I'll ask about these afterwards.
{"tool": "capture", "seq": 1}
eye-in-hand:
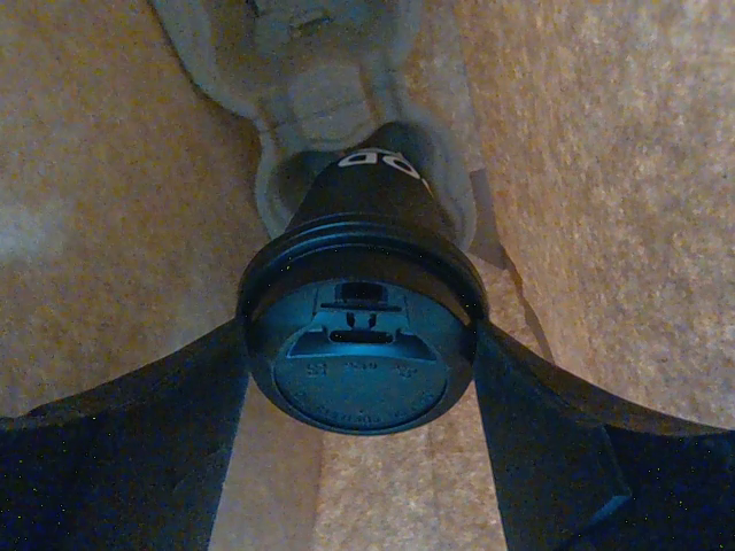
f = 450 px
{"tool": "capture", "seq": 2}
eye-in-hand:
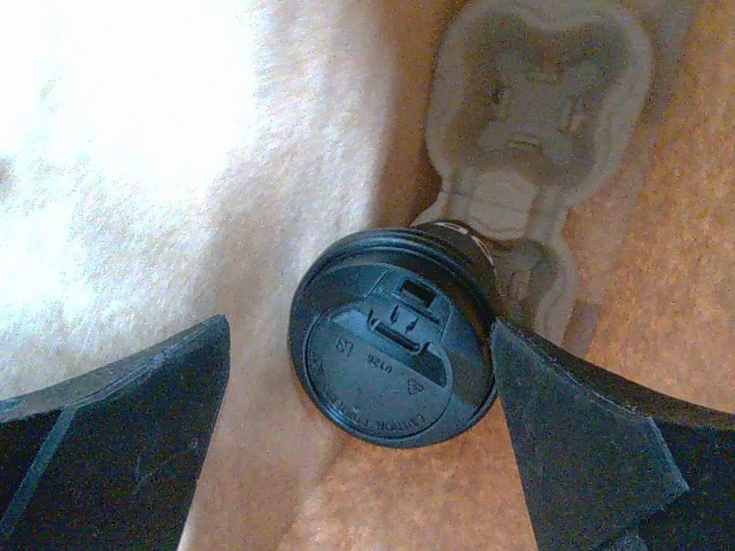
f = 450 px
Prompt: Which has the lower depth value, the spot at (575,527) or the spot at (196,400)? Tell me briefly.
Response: the spot at (575,527)

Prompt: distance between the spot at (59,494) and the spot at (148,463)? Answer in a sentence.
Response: That's roughly 2.8 cm.

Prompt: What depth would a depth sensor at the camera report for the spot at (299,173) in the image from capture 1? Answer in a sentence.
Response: I'd say 23.8 cm.

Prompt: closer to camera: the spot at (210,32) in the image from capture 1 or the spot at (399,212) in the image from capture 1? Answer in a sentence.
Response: It looks like the spot at (399,212) in the image from capture 1 is nearer.

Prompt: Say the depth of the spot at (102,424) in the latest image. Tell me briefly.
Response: Roughly 8.1 cm.

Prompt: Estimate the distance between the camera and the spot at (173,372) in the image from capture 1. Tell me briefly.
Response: Approximately 9.8 cm.

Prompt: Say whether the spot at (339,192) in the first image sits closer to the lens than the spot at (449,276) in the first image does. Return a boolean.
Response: False

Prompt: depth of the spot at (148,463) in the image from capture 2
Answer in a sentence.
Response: It's about 9.8 cm away.

